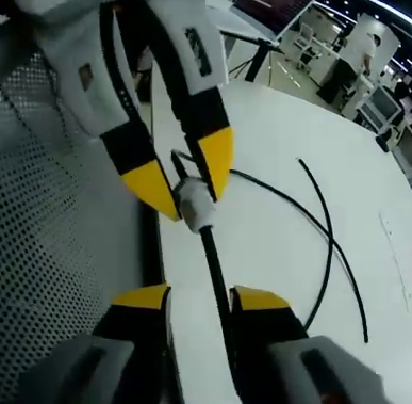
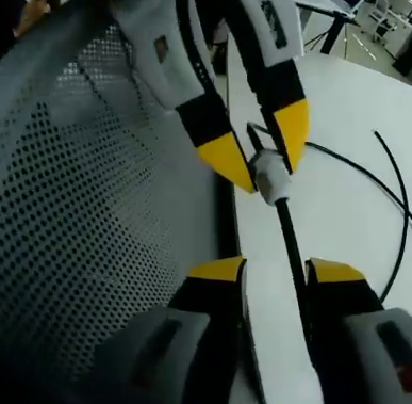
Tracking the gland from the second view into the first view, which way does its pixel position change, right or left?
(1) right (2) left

2

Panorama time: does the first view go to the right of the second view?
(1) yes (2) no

1

